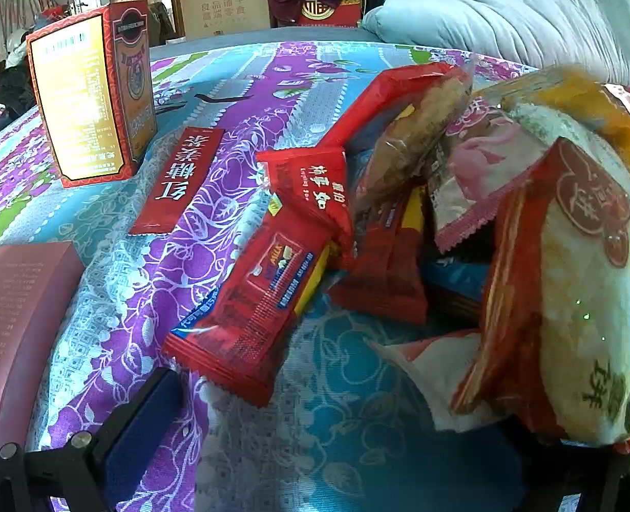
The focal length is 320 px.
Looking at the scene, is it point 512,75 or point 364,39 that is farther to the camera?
point 364,39

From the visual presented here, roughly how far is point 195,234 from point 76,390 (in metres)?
0.088

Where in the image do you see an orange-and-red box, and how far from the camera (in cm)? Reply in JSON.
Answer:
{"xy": [91, 89], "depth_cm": 15.2}

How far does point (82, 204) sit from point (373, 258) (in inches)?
7.84

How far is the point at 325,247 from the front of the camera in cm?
11.9

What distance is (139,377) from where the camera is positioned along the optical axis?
92 millimetres

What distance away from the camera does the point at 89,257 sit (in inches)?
5.49

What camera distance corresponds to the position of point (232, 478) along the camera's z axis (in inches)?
2.81

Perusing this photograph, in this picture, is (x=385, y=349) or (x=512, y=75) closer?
(x=385, y=349)

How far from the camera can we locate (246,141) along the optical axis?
0.188 metres

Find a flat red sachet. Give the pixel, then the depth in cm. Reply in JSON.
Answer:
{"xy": [179, 179], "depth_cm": 17.6}

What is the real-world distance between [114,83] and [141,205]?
94 mm

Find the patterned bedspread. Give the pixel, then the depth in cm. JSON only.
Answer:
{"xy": [317, 505], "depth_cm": 6.9}

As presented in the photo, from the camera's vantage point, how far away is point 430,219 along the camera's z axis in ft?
0.389

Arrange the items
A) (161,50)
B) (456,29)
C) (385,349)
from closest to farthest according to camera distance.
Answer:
1. (385,349)
2. (456,29)
3. (161,50)

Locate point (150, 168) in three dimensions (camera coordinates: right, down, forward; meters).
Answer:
(-0.109, -0.060, 0.184)

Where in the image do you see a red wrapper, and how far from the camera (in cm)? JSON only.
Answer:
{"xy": [260, 294], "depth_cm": 10.1}

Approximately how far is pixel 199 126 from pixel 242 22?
1.385 meters

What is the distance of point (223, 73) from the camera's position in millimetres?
391

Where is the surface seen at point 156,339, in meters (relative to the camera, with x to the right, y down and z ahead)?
(-0.059, 0.030, 0.103)

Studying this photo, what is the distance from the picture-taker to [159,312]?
0.111 meters

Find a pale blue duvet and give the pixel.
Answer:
(521, 17)

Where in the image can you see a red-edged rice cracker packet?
(588, 299)
